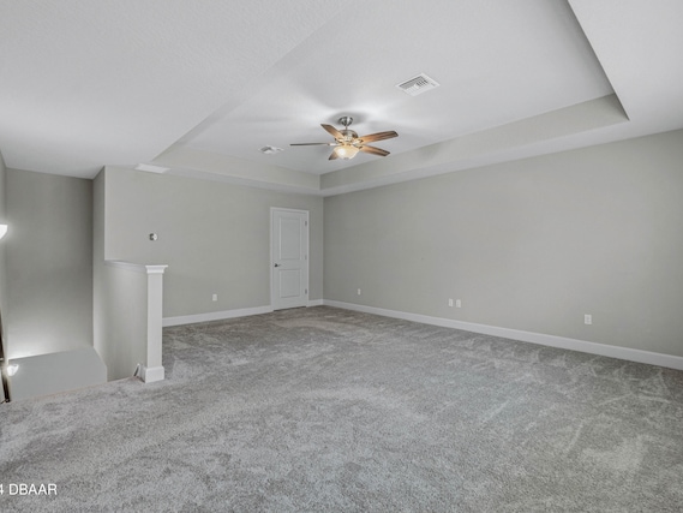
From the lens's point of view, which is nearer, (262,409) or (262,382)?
(262,409)

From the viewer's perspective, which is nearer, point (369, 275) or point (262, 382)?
point (262, 382)

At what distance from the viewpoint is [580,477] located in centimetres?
188

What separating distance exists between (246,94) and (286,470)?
3.02 m

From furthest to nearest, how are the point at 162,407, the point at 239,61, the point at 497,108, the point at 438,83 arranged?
the point at 497,108
the point at 438,83
the point at 162,407
the point at 239,61

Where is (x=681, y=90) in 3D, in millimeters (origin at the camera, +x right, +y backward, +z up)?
(2713, -2833, 1323)

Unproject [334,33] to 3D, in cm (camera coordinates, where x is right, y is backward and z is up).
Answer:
(-5, -246, 154)

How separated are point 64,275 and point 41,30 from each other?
496 cm

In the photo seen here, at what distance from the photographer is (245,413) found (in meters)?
2.60

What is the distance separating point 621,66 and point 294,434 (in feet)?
11.0

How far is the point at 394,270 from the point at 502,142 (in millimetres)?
2838

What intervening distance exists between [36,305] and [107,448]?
4.78 meters

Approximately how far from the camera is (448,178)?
5572 millimetres

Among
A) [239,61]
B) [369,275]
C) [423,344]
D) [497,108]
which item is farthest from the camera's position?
[369,275]

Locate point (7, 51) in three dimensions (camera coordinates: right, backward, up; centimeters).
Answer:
(-201, -217, 124)

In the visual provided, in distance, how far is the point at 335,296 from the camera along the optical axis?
7521mm

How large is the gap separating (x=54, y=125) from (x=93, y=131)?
0.99 ft

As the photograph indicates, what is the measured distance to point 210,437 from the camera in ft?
7.44

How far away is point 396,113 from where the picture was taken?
389 cm

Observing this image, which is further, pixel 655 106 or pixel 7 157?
pixel 7 157

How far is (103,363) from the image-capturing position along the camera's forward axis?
543 centimetres

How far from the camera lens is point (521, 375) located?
341cm

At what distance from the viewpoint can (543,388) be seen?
308 cm
